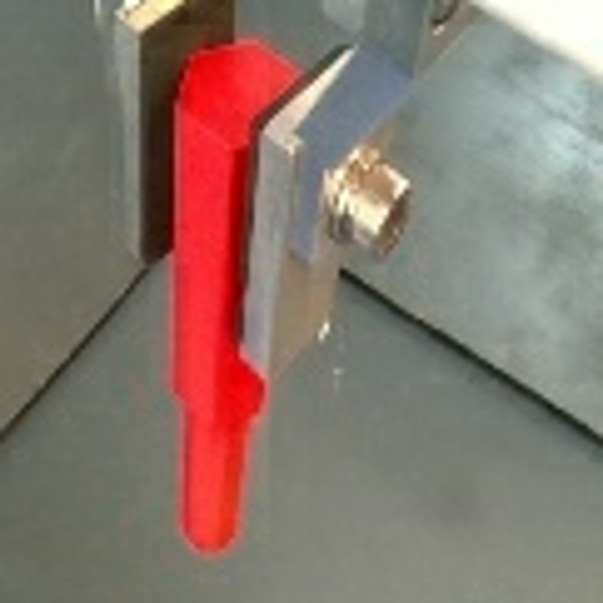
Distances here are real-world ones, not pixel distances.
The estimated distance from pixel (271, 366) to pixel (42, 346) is 13.7 inches.
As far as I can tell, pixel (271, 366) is 5.7 inches from the camera.
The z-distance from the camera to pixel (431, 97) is 20.7 inches.
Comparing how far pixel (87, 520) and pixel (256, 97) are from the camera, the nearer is pixel (256, 97).
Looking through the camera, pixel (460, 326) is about 20.8 inches away.
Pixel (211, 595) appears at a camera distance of 15.9 inches.
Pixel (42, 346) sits 18.0 inches from the camera.
